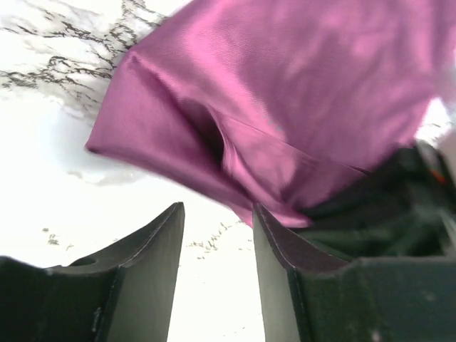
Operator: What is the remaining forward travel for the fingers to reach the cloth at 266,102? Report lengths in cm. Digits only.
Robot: 7.6
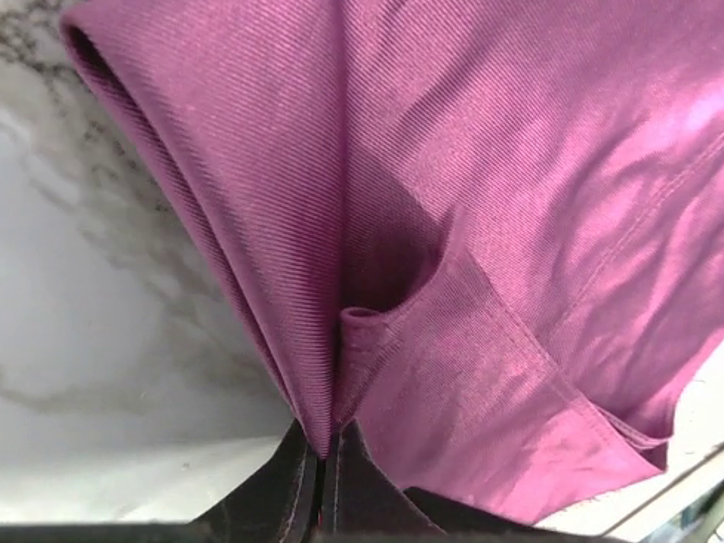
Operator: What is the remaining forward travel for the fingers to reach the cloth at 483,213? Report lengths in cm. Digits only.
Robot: 3.4
